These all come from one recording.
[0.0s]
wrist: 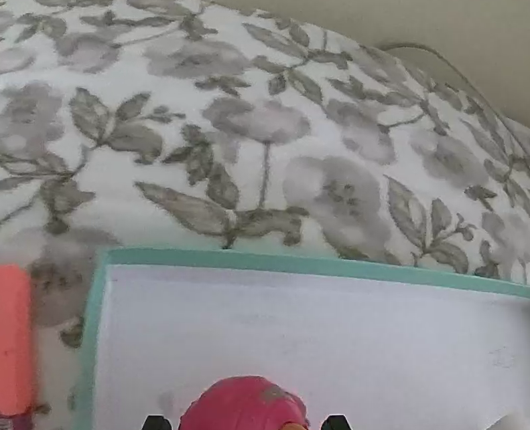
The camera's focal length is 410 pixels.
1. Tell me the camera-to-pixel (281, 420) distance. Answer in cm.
8.8 centimetres
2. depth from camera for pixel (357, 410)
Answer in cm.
18.4 centimetres
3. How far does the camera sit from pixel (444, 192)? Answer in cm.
28.9 centimetres
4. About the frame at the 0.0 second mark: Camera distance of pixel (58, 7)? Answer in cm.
30.8 centimetres
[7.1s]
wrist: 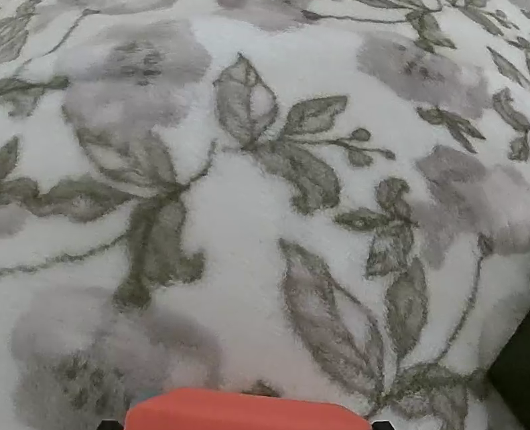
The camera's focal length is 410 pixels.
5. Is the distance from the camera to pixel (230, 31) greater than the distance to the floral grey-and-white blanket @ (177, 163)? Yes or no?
yes
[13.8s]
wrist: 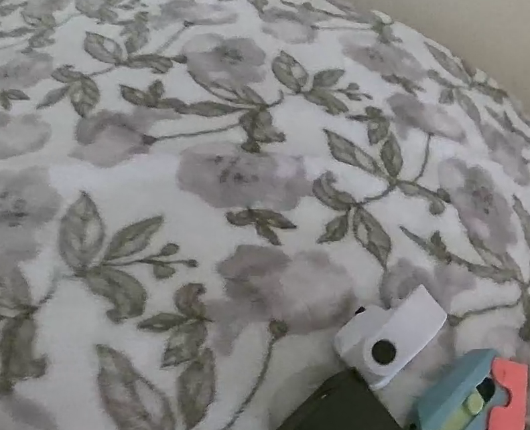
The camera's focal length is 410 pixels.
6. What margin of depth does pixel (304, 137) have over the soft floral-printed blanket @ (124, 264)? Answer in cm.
6.7 centimetres
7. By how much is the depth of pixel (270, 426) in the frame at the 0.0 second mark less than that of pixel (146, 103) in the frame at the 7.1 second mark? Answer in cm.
7.2 centimetres
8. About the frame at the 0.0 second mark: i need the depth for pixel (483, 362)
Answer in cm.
21.9 centimetres
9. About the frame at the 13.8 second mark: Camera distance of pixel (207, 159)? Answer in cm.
23.7 centimetres
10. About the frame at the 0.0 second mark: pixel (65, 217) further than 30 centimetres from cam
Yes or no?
no
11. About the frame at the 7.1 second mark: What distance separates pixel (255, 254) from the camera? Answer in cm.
13.7 centimetres
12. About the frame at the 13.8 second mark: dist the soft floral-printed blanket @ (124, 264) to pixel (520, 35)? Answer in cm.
43.2 centimetres
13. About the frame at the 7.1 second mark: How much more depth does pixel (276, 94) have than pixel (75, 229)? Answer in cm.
3.4 centimetres
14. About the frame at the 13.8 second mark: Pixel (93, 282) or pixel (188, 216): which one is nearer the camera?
pixel (93, 282)
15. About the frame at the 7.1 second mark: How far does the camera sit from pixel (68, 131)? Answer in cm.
14.9 centimetres
